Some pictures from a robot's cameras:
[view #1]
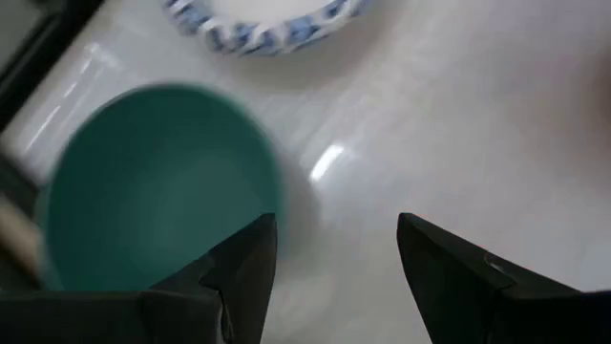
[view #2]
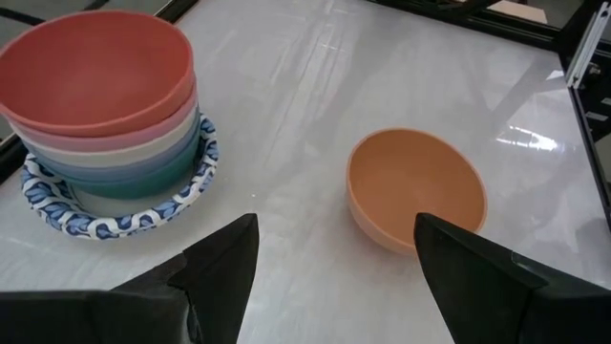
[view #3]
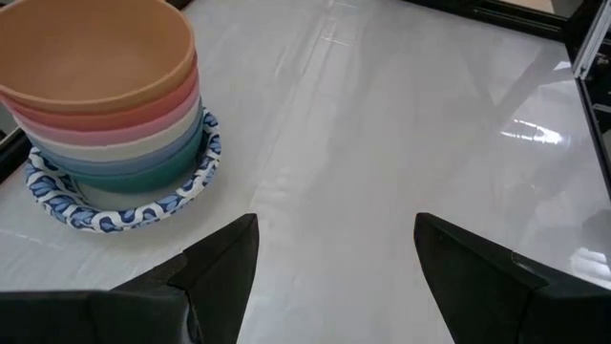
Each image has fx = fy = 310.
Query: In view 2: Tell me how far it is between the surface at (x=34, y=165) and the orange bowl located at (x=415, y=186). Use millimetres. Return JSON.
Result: {"answer_mm": 423}
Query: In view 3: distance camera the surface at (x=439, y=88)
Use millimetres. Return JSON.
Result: {"answer_mm": 540}
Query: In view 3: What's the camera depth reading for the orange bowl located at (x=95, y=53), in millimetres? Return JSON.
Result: {"answer_mm": 306}
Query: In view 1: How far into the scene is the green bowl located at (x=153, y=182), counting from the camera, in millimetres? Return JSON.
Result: {"answer_mm": 250}
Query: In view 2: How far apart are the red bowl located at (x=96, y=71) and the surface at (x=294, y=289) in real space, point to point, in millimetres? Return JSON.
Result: {"answer_mm": 304}
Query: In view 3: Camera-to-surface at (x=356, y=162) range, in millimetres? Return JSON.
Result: {"answer_mm": 425}
